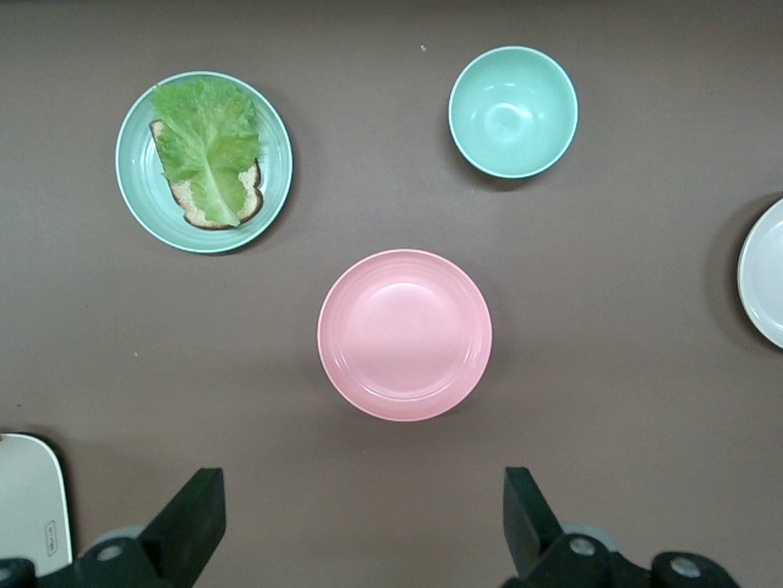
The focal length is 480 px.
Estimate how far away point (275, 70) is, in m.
0.542
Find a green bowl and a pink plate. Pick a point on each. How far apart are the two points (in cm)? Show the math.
Green bowl: pixel (512, 103), depth ≈ 52.9 cm
Pink plate: pixel (404, 324), depth ≈ 56.0 cm
Difference across the image ≈ 27.6 cm
Depth difference = 56.0 - 52.9 = 3.1 cm
Distance = √(difference across the image² + depth difference²) = √(27.6² + 3.1²) = 27.8 cm
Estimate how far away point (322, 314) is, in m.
0.539
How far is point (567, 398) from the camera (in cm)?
56.5
